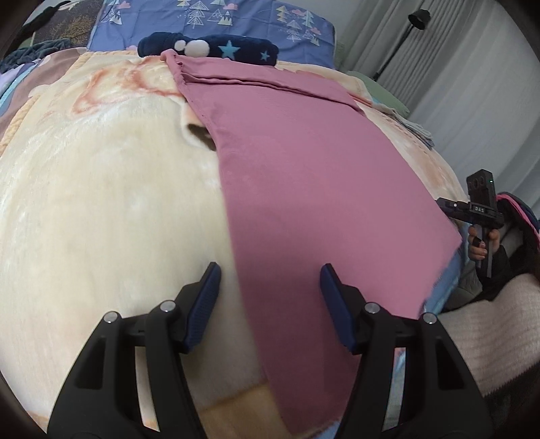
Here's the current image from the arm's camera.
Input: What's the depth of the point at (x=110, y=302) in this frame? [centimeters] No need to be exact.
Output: About 8 centimeters from the camera.
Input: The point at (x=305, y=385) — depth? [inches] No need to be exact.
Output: I'd estimate 4 inches.
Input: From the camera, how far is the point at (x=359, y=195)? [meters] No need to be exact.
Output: That's 0.21 meters.
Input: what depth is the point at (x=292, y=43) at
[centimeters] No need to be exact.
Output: It's roughly 93 centimeters from the lens.
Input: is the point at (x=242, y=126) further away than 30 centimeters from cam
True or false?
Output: false
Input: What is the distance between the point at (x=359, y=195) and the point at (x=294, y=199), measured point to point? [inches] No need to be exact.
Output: Around 3 inches.
